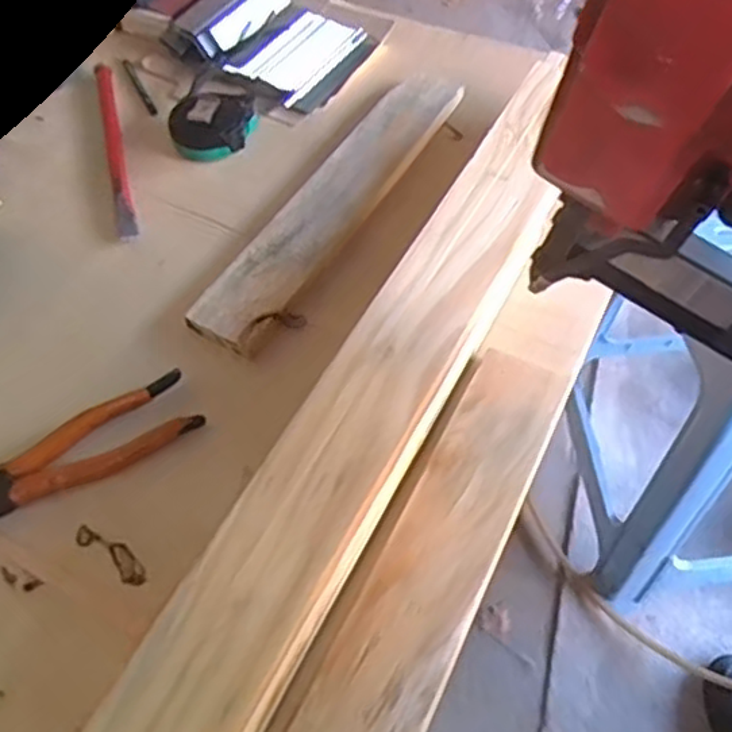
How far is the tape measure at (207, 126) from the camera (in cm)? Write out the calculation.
Edge pixels: (167, 126), (255, 126)
Real size across the view ≈ 7.8 cm
Apparent size = 255 - 167 = 88 px
Focal length ≈ 780 px
Depth = focal length · real size / apparent size = 780 · 7.8 / 88 = 69.1 cm
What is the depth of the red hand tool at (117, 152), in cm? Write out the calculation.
Edge pixels: (104, 64), (128, 238)
Real size across the view ≈ 15.8 cm
Apparent size = √((128 - 104)² + (238 - 64)²) = 176 px
Depth = focal length · real size / apparent size = 780 · 15.8 / 176 = 70.0 cm
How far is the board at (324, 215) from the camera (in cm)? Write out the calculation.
Edge pixels: (448, 81), (212, 340)
Real size across the view ≈ 29.0 cm
Apparent size = √((448 - 212)² + (340 - 81)²) = 350 px
Depth = focal length · real size / apparent size = 780 · 29.0 / 350 = 64.6 cm
